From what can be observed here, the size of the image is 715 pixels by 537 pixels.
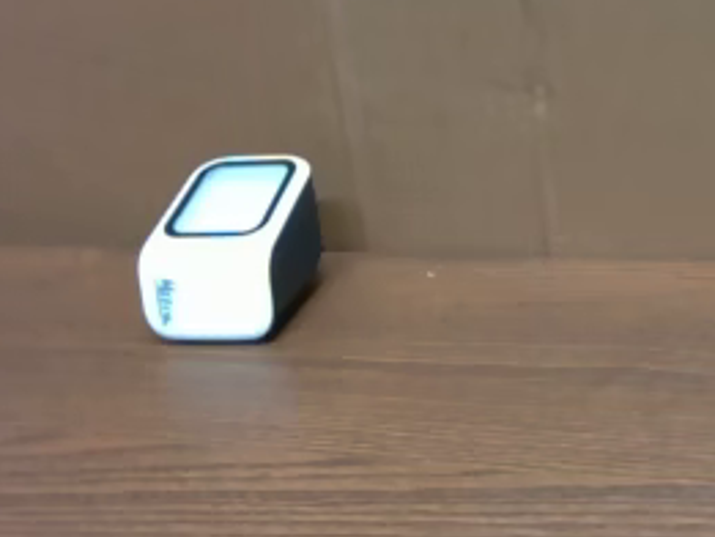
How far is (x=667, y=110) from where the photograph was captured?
22.25 inches

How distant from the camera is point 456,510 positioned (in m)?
0.400

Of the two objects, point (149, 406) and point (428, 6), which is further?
point (428, 6)

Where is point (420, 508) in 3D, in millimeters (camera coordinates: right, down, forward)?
(29, 109, 407)

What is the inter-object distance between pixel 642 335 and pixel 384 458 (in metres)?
0.176

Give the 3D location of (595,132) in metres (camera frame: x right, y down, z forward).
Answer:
(0.163, -0.094, 0.593)

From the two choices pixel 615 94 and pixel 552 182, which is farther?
pixel 552 182

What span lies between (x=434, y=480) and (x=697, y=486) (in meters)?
0.123

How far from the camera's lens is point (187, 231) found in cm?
60.7

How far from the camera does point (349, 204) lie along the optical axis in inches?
27.82

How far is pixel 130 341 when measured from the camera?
2.066 ft

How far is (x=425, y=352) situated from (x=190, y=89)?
1.024 ft

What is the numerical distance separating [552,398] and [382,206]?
0.880 feet

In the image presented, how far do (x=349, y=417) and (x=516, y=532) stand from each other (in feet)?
0.451

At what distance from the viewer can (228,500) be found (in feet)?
1.452

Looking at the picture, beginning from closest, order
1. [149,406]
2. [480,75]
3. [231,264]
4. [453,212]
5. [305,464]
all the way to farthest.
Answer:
[305,464] → [149,406] → [231,264] → [480,75] → [453,212]

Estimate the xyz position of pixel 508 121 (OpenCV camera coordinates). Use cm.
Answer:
(10.6, -10.3, 62.0)

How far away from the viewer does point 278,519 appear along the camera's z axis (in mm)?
421

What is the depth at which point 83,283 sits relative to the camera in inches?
29.22

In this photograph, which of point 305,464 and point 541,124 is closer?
point 305,464

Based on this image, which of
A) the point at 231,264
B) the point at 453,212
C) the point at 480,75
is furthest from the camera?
the point at 453,212

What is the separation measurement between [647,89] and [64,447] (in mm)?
408

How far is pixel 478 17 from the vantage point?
59.8 centimetres
